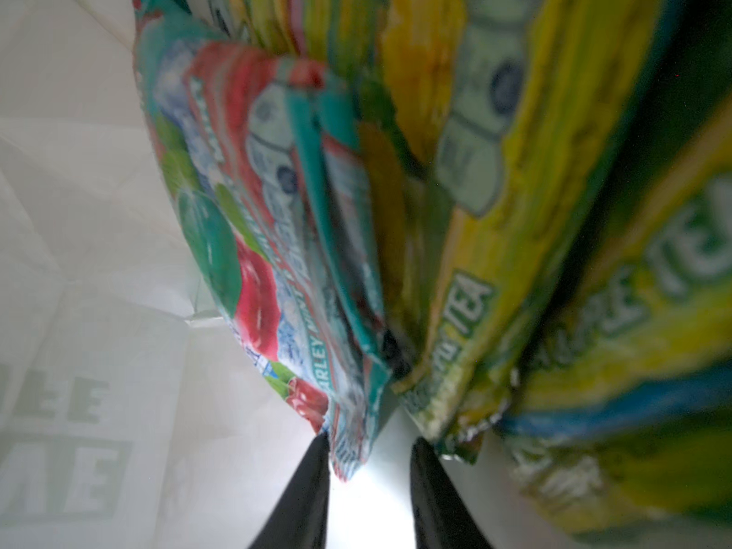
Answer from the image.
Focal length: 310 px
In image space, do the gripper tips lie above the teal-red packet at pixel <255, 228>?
no
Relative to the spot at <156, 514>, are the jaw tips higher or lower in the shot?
higher
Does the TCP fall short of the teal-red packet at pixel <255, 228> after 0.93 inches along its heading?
no
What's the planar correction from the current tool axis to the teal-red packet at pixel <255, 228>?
1.1 inches left and 2.5 inches up
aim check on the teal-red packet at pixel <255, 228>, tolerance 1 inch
no
